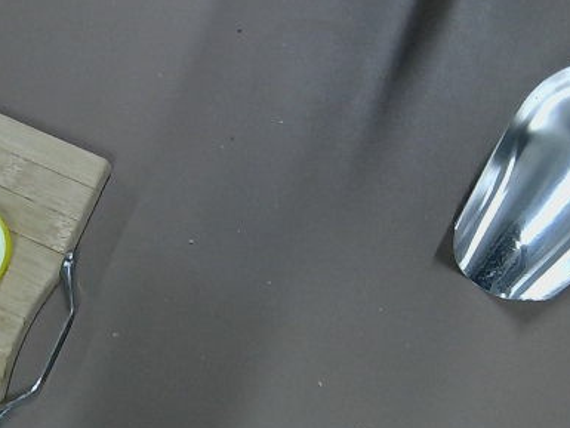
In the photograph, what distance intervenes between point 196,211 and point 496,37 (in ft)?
0.730

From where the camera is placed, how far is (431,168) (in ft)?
1.453

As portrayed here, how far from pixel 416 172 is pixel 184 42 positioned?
172mm

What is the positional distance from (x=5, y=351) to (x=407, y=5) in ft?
1.102

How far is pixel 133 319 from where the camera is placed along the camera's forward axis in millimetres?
414

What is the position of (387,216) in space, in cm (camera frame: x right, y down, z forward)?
(6.3, 0.2, 43.5)

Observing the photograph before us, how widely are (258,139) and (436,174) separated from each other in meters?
0.113

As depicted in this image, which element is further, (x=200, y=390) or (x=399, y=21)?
(x=399, y=21)

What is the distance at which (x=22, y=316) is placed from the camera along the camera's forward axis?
395 mm

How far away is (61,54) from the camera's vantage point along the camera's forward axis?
17.66 inches

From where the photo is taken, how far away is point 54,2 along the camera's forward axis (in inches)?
17.96

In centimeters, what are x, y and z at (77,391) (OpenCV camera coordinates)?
(-12.6, 10.9, 40.4)

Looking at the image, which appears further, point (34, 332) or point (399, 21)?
point (399, 21)

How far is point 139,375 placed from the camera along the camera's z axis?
0.408m

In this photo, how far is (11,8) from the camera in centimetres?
45.4

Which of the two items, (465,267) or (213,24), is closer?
(465,267)

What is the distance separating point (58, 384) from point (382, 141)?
0.253 meters

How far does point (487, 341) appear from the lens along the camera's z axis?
422 mm

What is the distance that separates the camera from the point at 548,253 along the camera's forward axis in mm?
409

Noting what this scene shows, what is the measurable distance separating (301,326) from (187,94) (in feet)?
0.546

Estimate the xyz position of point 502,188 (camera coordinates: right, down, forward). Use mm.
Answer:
(126, -14, 415)
